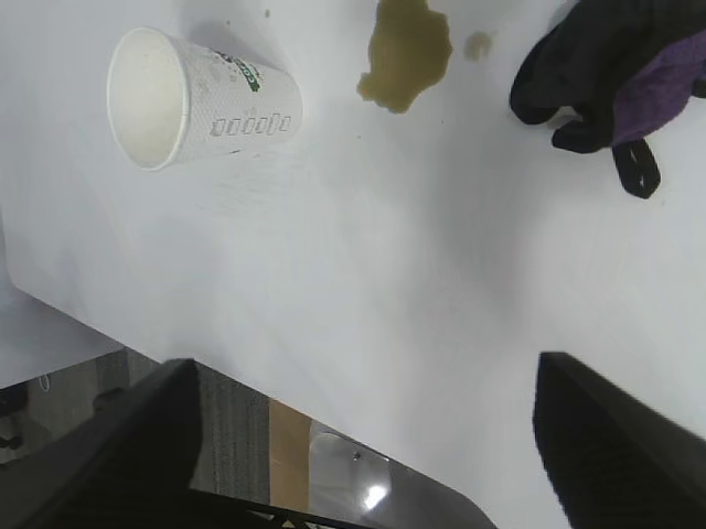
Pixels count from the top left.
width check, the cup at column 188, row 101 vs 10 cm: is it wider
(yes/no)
no
